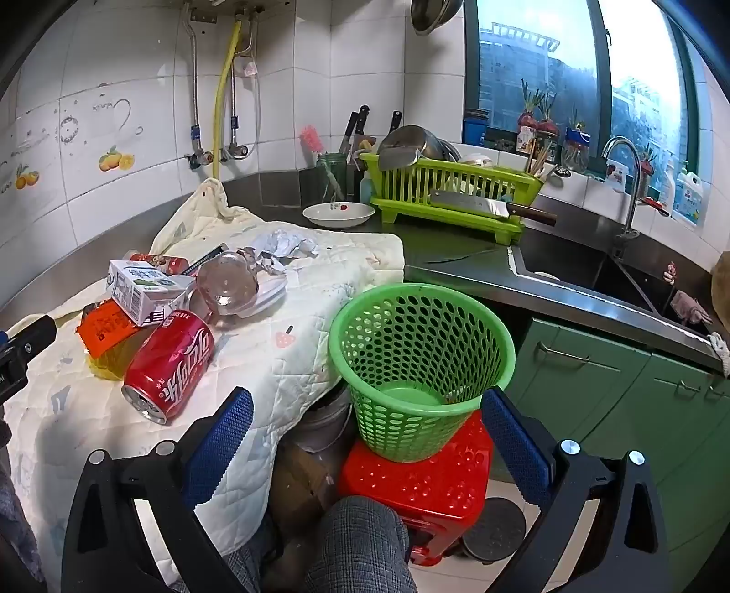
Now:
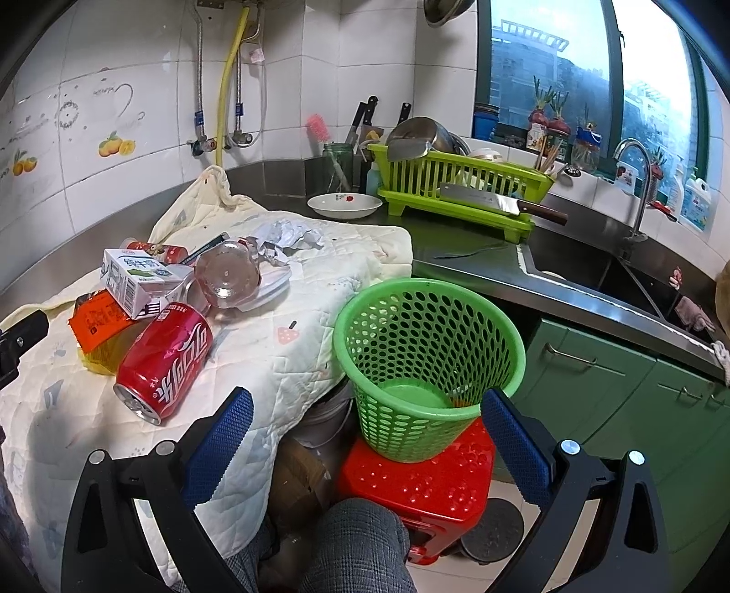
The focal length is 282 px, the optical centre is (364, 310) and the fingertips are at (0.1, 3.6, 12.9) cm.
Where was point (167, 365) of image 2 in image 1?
[172, 368]
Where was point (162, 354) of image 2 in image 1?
[168, 357]
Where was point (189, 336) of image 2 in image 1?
[192, 341]
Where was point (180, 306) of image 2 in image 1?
[183, 313]
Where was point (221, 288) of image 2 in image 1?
[222, 296]
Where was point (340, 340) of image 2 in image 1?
[335, 344]
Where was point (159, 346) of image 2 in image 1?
[165, 350]
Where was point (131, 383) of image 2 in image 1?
[139, 384]
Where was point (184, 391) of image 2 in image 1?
[188, 392]
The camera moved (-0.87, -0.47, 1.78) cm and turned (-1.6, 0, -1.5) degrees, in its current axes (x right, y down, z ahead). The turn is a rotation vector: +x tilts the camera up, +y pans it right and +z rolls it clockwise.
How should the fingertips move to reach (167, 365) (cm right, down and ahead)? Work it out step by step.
Match in image 1: (172, 368)
Lens distortion: too large to triangulate
Estimated depth ≈ 19.2 cm
Right of the camera ≈ -16.6 cm
Down from the camera ≈ 4.6 cm
Offset = (right, down, depth) - fingertips = (-16.6, 4.6, 19.2) - (0.1, 3.6, 12.9) = (-16.7, 1.0, 6.3) cm
Between the fingers? no
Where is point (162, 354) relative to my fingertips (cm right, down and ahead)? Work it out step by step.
Match in image 1: (168, 357)
Lens distortion: large, but it has little effect on this depth
With the camera's turn undone = (168, 357) rotated by (1.6, 0, 1.5) degrees = (168, 344)
Parallax in y = 344 - 354 = -10 px
Pixels from centre = 344 - 310 = 34 px
Depth = (focal length · move down - pixels from centre · move ahead) / parallax = (282 · (-0.47) - 34 · 1.78) / (-10) = (-132.54 - 60.52) / (-10) = -193.06 / (-10) = 19.3 cm
Right of the camera ≈ -17.2 cm
Down from the camera ≈ 3.7 cm
Offset = (right, down, depth) - fingertips = (-17.2, 3.7, 19.3) - (0.1, 3.6, 12.9) = (-17.3, 0.1, 6.4) cm
Between the fingers? no
